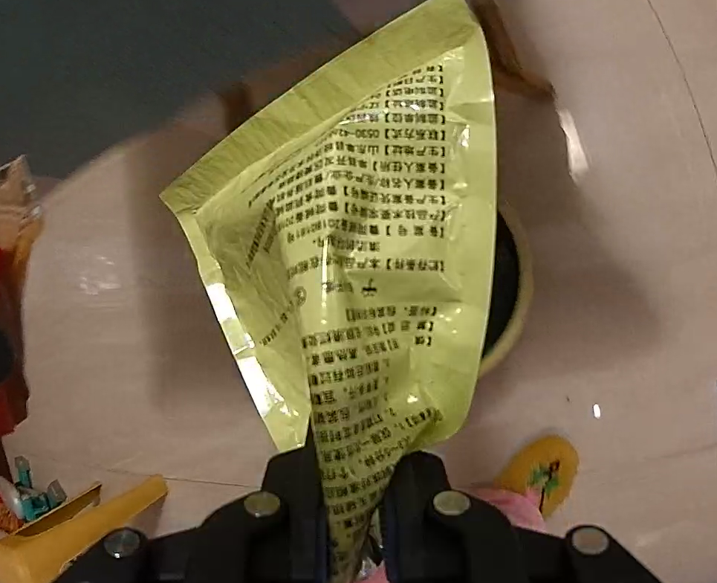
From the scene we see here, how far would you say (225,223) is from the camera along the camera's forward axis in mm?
128

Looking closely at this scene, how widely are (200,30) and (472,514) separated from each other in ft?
0.59

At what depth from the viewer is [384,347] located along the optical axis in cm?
9.9

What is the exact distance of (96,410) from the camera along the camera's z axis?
1024 millimetres

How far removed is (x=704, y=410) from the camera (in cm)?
52.2

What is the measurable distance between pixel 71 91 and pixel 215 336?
2.366ft

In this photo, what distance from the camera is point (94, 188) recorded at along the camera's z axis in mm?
977

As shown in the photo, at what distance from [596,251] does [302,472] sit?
61.2 cm

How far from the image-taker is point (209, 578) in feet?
0.19

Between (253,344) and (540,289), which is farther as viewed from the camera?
(540,289)

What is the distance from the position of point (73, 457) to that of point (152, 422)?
0.46 m

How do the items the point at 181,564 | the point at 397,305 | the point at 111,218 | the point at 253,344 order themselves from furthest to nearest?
the point at 111,218 → the point at 253,344 → the point at 397,305 → the point at 181,564

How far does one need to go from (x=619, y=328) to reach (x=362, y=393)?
0.61m

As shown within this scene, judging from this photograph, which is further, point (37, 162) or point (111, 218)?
point (111, 218)

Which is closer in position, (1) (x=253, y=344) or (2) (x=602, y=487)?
(1) (x=253, y=344)

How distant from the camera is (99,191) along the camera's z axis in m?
0.97

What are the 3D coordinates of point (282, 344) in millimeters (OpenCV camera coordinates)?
(-21, 14, 122)

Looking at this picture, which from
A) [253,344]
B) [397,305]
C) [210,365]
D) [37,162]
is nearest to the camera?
[397,305]

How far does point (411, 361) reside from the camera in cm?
10.4

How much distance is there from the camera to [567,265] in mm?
601

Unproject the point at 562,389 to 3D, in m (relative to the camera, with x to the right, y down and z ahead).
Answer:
(0.301, 0.143, 0.611)

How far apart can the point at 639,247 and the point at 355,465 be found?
62.5 centimetres

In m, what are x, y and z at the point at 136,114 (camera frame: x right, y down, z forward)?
(-0.112, -0.089, 0.197)
